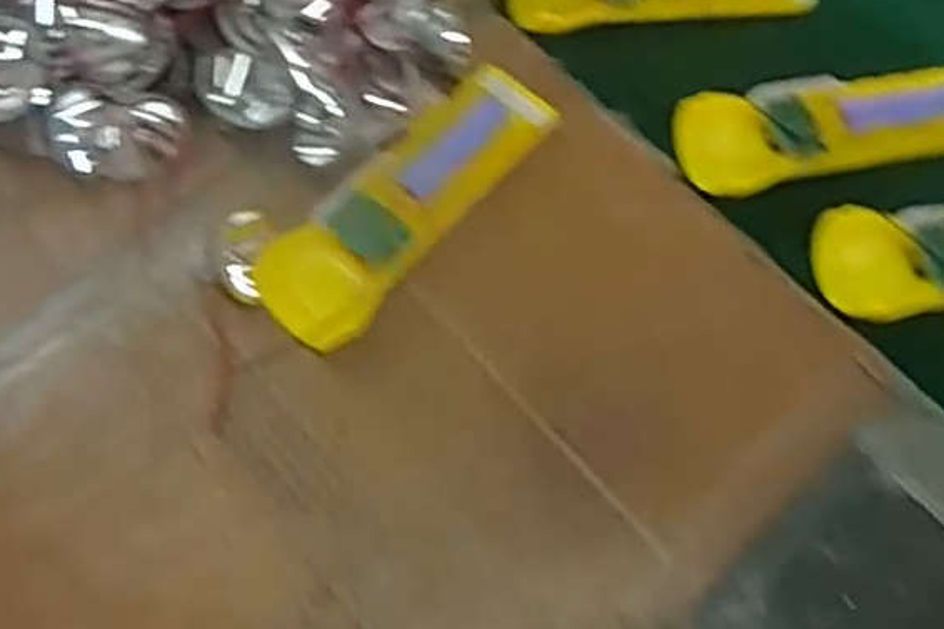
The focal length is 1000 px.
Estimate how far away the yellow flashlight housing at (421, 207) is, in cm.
46.7
